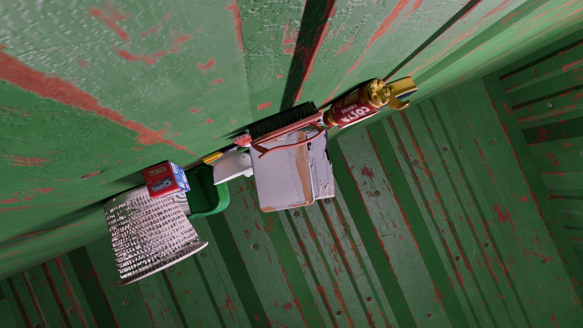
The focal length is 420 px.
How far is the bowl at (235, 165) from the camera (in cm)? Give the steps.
Opposite edges: (213, 171), (251, 162)
Physical size across the line of sight ≈ 9.6 cm
Size in the image = √((251 - 213)² + (171 - 162)²) = 39 px
Depth = focal length · physical size / size in the image = 420 · 9.6 / 39 = 103.4 cm
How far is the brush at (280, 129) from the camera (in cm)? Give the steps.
Opposite edges: (249, 142), (323, 114)
Physical size across the line of sight ≈ 15.0 cm
Size in the image = √((323 - 249)² + (142 - 114)²) = 79 px
Depth = focal length · physical size / size in the image = 420 · 15.0 / 79 = 79.7 cm
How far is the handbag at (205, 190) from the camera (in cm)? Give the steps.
Opposite edges: (205, 164), (205, 216)
Physical size across the line of sight ≈ 13.5 cm
Size in the image = 216 - 164 = 52 px
Depth = focal length · physical size / size in the image = 420 · 13.5 / 52 = 109.0 cm
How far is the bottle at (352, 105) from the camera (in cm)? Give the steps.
Opposite edges: (324, 124), (387, 87)
Physical size across the line of sight ≈ 15.9 cm
Size in the image = √((387 - 324)² + (124 - 87)²) = 73 px
Depth = focal length · physical size / size in the image = 420 · 15.9 / 73 = 91.5 cm
